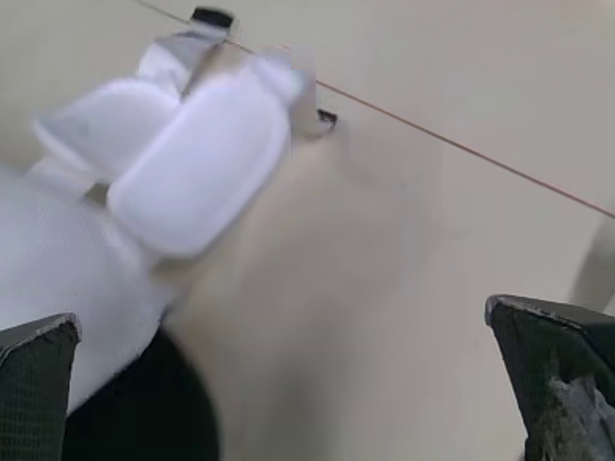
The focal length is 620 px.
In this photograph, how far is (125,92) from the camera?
0.279 meters

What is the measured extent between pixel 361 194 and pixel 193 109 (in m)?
0.090

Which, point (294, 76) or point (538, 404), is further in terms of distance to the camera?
point (294, 76)

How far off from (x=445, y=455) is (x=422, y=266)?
0.281 ft

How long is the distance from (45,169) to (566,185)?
0.249 m

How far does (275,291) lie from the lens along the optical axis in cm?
26.0

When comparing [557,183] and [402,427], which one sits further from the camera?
[557,183]

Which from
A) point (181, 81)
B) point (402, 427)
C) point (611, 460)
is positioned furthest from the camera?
point (181, 81)

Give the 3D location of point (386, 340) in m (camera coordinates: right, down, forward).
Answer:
(0.031, 0.045, 0.251)

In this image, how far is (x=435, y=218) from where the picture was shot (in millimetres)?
297

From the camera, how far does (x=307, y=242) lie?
279 mm

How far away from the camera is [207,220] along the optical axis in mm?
235

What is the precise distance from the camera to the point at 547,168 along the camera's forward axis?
330mm

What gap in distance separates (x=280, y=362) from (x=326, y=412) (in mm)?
27

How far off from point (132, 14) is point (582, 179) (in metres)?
0.264

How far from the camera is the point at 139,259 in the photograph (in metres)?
0.206

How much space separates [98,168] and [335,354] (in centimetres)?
12.2

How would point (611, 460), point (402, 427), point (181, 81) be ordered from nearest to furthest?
point (611, 460) < point (402, 427) < point (181, 81)

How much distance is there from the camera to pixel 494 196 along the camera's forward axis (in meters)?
0.312

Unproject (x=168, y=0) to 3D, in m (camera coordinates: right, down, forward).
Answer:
(-0.085, -0.139, 0.378)

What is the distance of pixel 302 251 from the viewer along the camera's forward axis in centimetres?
27.5

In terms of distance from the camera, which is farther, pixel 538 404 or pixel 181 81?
pixel 181 81

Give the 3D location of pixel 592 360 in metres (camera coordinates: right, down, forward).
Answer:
(0.033, 0.016, 0.075)
